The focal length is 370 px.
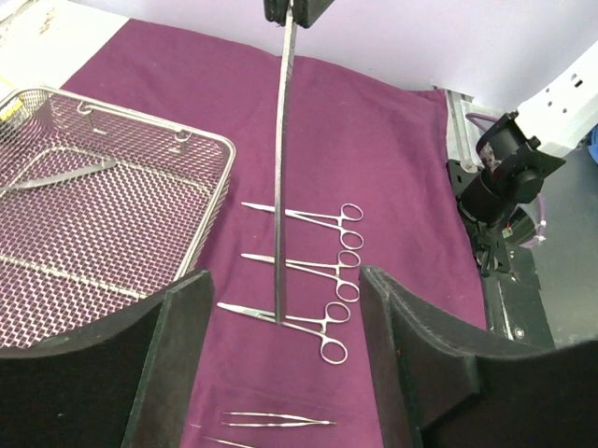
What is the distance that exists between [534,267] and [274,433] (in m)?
0.410

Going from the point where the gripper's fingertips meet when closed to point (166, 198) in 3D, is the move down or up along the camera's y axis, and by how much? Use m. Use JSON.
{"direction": "up", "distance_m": 0.055}

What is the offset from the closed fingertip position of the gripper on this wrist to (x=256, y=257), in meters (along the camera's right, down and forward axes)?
(-0.045, 0.013, 0.265)

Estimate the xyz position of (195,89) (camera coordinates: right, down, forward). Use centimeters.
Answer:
(-16.5, -21.6, 56.2)

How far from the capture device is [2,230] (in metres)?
0.367

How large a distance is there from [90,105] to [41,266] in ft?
0.592

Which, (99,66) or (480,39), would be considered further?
(480,39)

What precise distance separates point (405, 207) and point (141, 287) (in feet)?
1.148

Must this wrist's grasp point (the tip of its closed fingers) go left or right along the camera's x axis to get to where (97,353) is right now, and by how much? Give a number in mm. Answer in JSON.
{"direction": "left", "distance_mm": 31}

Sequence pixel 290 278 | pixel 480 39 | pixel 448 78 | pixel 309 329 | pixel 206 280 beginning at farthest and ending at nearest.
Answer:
pixel 448 78
pixel 480 39
pixel 290 278
pixel 309 329
pixel 206 280

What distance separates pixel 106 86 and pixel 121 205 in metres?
0.226

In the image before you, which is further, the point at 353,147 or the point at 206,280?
the point at 353,147

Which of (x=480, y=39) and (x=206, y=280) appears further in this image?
(x=480, y=39)

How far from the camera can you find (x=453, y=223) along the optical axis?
0.501 m

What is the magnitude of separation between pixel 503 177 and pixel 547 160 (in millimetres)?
48

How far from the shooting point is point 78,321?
33.4 cm

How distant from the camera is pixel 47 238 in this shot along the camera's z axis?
375mm

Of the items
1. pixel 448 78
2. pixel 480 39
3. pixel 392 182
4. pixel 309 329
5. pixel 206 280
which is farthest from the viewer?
pixel 448 78

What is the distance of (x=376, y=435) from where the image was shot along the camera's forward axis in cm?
33.4

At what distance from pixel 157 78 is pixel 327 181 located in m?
0.309

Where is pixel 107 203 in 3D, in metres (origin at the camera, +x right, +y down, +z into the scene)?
(-0.220, -0.029, 0.411)

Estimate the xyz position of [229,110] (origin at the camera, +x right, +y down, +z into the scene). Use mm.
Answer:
(-110, -178, 549)

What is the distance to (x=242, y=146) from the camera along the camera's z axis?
0.513 metres

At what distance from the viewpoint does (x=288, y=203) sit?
470 mm

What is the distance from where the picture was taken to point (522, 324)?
0.440 metres

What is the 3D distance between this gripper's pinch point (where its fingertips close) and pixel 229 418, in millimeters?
228

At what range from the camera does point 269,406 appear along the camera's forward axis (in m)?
0.328
